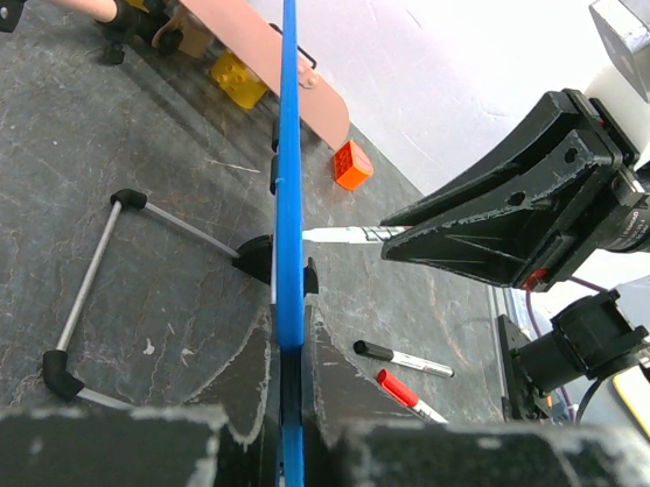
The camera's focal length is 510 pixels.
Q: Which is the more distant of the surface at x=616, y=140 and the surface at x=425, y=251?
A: the surface at x=425, y=251
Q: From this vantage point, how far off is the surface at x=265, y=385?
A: 8.7 cm
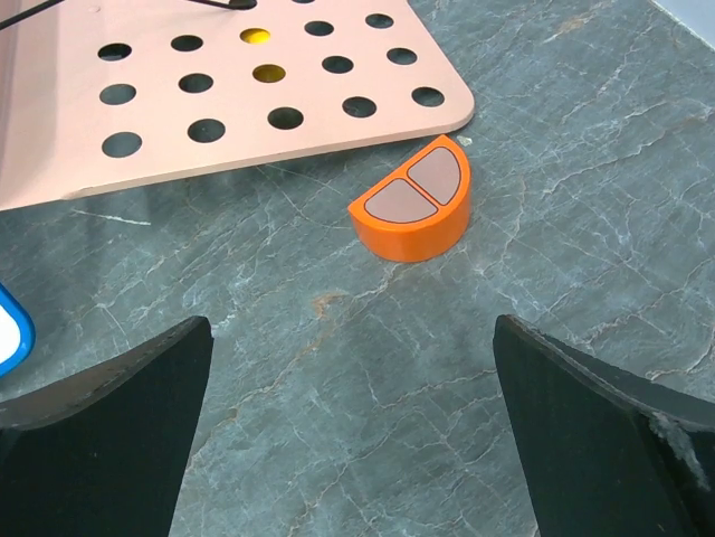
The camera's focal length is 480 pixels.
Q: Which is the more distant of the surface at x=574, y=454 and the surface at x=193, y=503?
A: the surface at x=193, y=503
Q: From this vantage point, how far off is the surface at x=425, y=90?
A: 29.2 cm
